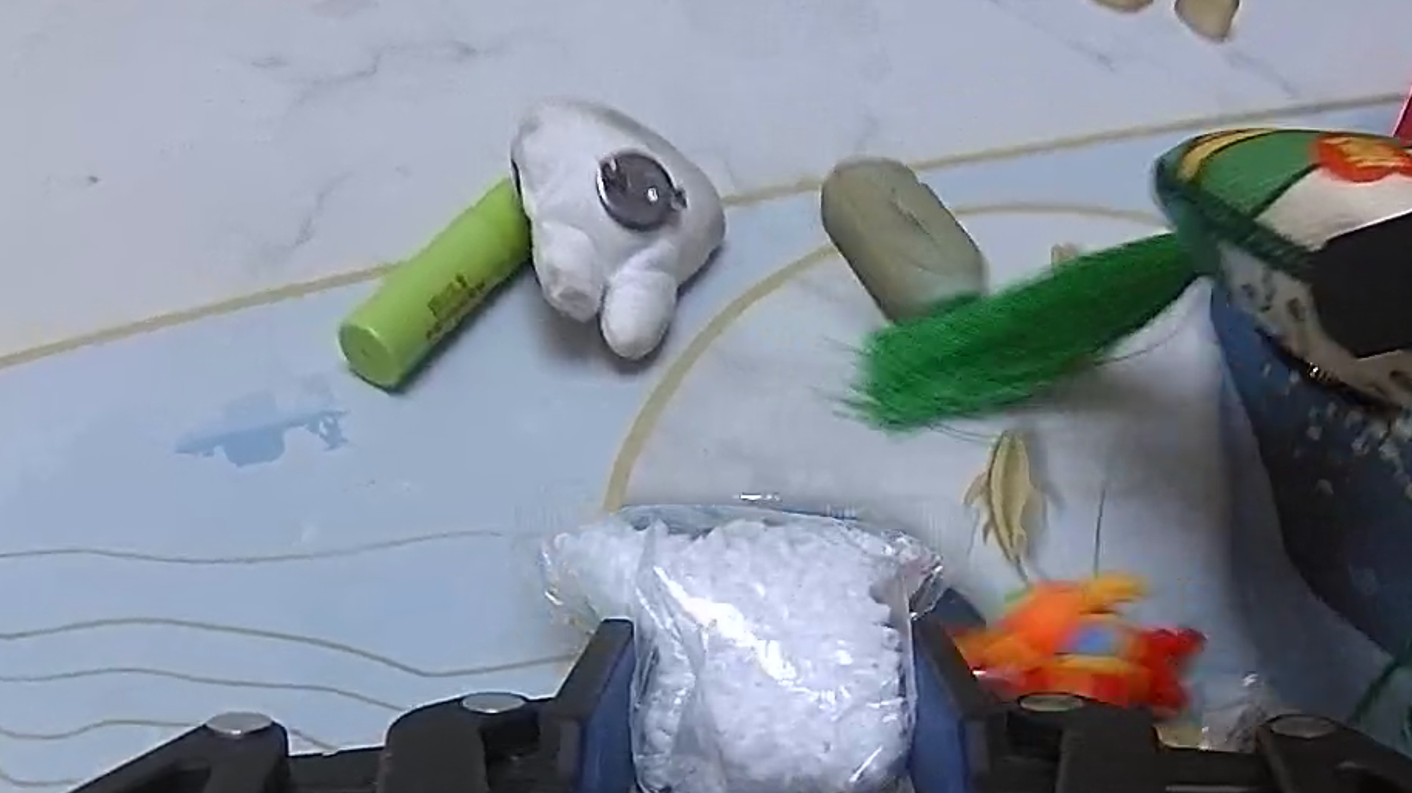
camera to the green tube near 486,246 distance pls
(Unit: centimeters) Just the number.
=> 24.6
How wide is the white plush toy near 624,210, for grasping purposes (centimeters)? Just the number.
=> 4.5
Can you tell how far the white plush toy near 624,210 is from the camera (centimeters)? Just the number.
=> 24.2
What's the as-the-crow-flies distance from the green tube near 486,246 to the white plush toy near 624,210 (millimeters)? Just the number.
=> 32
